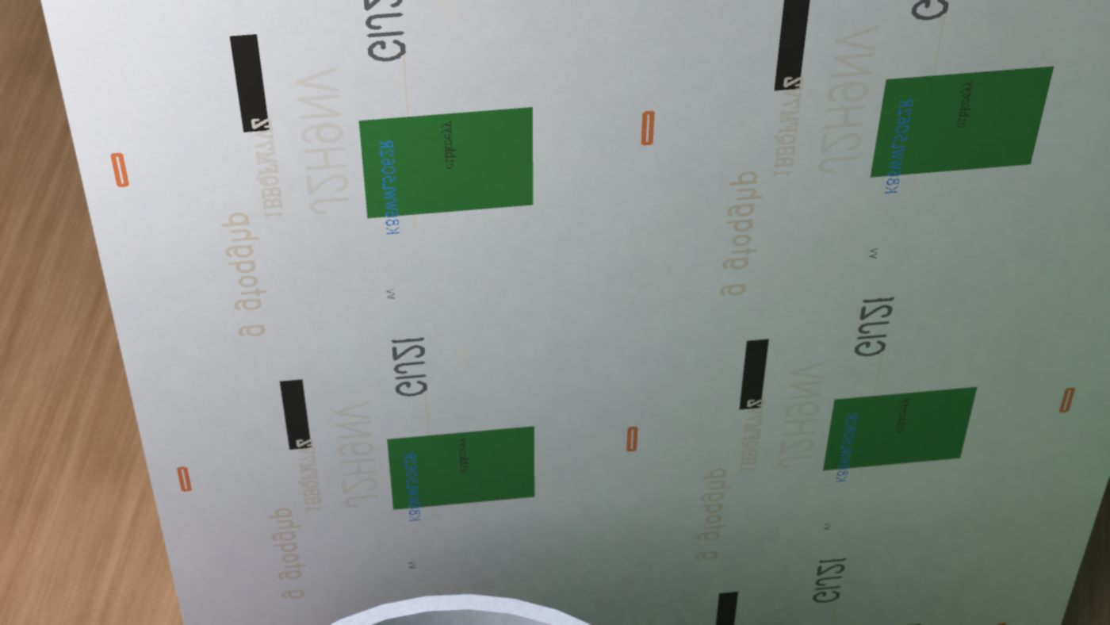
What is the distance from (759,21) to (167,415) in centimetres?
12.3

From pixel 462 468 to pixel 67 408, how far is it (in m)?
0.15

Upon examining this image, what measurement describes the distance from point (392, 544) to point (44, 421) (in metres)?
0.14

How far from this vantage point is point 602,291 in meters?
0.37

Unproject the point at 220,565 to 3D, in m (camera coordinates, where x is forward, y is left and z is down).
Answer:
(0.418, 0.061, 0.046)

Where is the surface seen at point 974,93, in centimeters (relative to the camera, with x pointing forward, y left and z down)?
(34.4, -6.3, -3.3)

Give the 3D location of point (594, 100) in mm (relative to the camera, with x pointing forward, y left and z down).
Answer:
(336, -6, -31)

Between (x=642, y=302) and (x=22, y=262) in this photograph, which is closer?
(x=642, y=302)

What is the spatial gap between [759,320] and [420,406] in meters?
0.06

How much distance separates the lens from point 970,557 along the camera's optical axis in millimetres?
445

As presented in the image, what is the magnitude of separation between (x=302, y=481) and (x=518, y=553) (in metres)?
0.05

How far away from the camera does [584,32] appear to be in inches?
12.80

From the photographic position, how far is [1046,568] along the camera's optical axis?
0.45m

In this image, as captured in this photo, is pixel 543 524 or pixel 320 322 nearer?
pixel 320 322

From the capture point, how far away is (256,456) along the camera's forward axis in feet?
1.29

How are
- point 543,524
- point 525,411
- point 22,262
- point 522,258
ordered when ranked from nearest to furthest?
point 522,258 → point 525,411 → point 543,524 → point 22,262

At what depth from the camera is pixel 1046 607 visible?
18.22 inches

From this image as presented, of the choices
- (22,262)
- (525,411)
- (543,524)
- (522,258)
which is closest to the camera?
(522,258)

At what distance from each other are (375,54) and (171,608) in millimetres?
202

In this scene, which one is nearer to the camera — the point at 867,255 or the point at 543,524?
the point at 867,255

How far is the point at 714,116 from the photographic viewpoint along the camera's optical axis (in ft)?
1.12

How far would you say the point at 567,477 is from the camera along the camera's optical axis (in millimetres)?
409

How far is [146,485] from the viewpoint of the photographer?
1.673 feet
